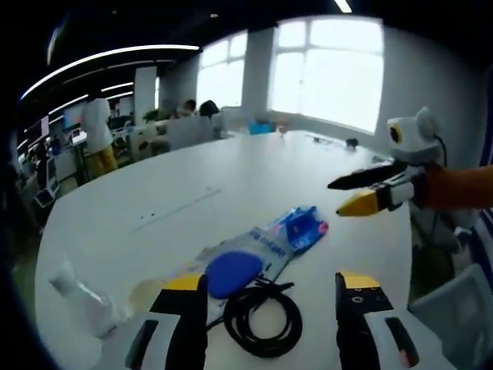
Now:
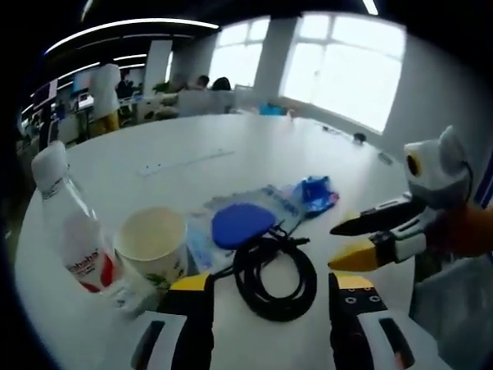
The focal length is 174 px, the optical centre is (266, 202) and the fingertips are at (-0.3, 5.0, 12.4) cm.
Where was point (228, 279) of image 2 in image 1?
[223, 325]
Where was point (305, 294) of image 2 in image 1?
[290, 334]
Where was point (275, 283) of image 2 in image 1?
[263, 327]
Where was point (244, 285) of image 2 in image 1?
[235, 329]
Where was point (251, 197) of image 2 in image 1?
[239, 243]
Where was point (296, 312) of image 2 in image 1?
[282, 350]
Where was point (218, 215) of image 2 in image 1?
[209, 266]
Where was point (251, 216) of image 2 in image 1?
[239, 264]
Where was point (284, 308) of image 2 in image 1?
[271, 347]
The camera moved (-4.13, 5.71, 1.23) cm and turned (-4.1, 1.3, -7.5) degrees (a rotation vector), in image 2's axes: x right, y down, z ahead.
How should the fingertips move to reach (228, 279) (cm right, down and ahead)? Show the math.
Same point in image 1: (223, 325)
Lens distortion: too large to triangulate
Estimated depth ≈ 19.5 cm
Right of the camera ≈ -4.7 cm
Down from the camera ≈ 9.4 cm
From the fingertips = (right, down, depth) - fingertips = (-4.7, 9.4, 19.5) - (-0.3, 5.0, 12.4) = (-4.4, 4.4, 7.1) cm
Between the fingers? no
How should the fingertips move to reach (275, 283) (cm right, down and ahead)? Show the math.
Same point in image 1: (263, 327)
Lens distortion: too large to triangulate
Estimated depth ≈ 20.4 cm
Right of the camera ≈ 1.1 cm
Down from the camera ≈ 10.3 cm
From the fingertips = (right, down, depth) - fingertips = (1.1, 10.3, 20.4) - (-0.3, 5.0, 12.4) = (1.4, 5.3, 8.0) cm
Between the fingers? no
